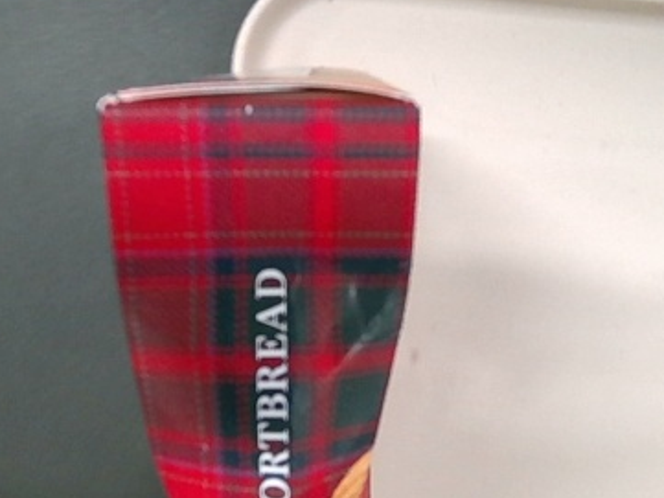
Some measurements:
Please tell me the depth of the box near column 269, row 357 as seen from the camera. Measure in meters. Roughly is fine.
0.09

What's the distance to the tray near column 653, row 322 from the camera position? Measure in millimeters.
269

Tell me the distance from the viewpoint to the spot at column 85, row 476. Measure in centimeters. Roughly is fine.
26

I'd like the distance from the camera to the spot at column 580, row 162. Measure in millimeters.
258

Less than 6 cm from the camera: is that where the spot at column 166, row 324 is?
no

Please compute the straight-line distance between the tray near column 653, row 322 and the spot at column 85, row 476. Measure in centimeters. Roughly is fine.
22

